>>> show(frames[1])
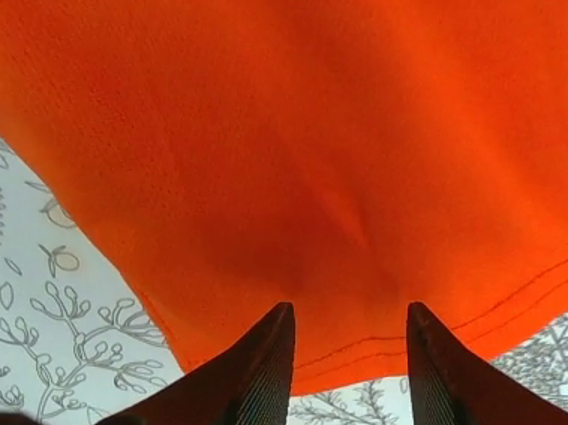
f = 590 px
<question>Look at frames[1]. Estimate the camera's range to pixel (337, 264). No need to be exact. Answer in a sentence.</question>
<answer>Relative to the camera, pixel (337, 264) sits at a depth of 16 centimetres.</answer>
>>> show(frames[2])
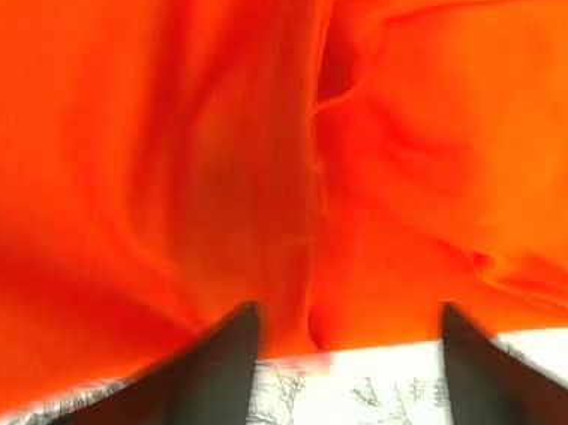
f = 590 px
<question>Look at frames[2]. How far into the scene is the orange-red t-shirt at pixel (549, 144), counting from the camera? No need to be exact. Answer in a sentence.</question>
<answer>The photo places the orange-red t-shirt at pixel (549, 144) at a depth of 21 centimetres.</answer>
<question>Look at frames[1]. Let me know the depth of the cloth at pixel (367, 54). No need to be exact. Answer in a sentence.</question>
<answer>The estimated depth of the cloth at pixel (367, 54) from the camera is 13 centimetres.</answer>
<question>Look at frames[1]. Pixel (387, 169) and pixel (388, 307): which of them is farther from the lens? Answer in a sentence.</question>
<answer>Between pixel (387, 169) and pixel (388, 307), the more distant from the lens is pixel (388, 307).</answer>
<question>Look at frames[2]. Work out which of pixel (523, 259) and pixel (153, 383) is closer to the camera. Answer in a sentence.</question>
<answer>Of the two, pixel (523, 259) and pixel (153, 383), the one nearest the camera is pixel (153, 383).</answer>
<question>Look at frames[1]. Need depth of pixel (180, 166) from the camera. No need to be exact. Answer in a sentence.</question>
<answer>Along the camera's viewing axis, pixel (180, 166) is 15 centimetres out.</answer>
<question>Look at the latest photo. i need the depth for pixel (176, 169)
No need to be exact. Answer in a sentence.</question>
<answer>The camera sees pixel (176, 169) at a depth of 19 centimetres.</answer>
